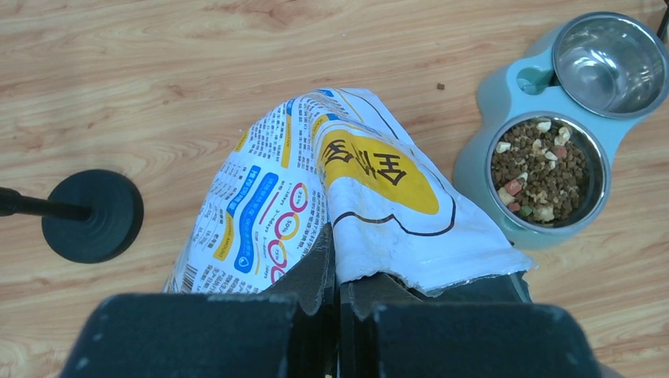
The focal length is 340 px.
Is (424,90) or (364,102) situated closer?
(364,102)

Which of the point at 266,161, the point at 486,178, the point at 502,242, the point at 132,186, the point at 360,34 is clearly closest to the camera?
the point at 502,242

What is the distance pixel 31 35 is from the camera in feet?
1.435

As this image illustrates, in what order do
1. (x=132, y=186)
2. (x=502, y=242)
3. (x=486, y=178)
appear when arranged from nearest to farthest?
(x=502, y=242)
(x=486, y=178)
(x=132, y=186)

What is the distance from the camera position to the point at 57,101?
0.423 meters

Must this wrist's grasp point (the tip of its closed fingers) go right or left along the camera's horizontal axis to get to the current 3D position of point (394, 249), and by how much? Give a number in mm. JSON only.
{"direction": "right", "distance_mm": 21}

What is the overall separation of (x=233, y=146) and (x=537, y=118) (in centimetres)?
34.9

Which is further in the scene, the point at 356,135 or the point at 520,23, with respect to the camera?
the point at 520,23

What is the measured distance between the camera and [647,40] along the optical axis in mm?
383

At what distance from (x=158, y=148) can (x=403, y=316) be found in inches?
17.64

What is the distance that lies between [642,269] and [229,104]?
0.530m

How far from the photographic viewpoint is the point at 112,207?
38.3 cm

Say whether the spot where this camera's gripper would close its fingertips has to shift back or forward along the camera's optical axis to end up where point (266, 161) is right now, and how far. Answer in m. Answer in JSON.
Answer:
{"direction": "forward", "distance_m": 0.042}

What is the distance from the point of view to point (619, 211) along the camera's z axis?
1.321ft

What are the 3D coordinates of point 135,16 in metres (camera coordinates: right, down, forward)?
(-0.270, -0.232, 0.443)

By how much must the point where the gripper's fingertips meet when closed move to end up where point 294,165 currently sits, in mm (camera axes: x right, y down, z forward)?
(-22, -31, 28)

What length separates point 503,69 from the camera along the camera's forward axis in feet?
1.267

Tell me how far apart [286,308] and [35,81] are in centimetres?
56.8

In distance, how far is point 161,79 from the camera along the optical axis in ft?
1.406

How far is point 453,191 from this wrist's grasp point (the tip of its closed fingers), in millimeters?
63

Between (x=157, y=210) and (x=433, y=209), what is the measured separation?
1.177ft

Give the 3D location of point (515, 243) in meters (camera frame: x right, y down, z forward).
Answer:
(0.196, 0.058, 0.380)

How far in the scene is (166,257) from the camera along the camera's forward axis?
0.392 meters

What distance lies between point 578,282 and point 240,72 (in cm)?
47.9

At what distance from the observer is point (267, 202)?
0.582ft

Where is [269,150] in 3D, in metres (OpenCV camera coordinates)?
(-0.040, -0.024, 0.193)

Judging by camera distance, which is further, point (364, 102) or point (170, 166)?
point (170, 166)
